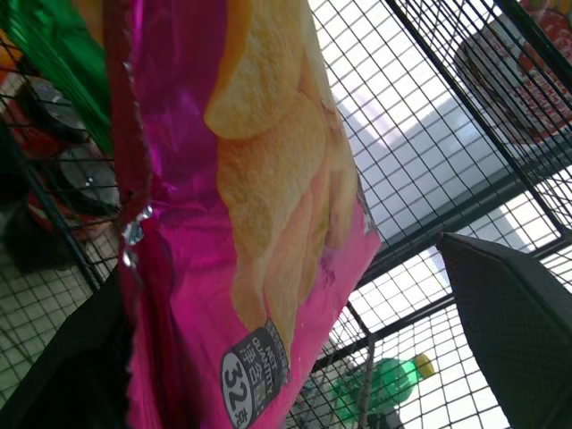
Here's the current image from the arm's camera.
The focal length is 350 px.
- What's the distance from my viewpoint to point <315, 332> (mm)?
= 116
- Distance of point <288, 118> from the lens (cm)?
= 9.1
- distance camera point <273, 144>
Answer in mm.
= 83
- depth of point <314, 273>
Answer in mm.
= 120
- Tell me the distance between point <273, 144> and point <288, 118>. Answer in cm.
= 1.2
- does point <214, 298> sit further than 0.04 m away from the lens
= Yes.
